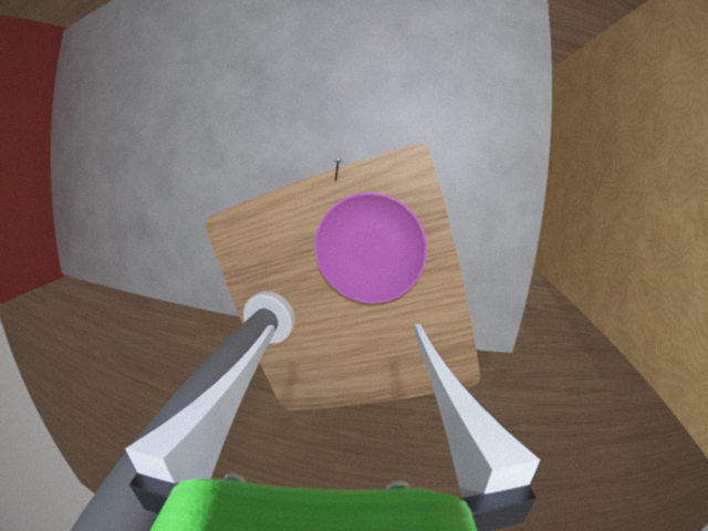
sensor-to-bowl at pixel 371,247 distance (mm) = 469
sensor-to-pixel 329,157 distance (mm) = 449
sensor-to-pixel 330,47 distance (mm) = 400
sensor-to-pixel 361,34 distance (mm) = 387
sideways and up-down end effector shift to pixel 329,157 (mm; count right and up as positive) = (-35, 126)
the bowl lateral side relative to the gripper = right
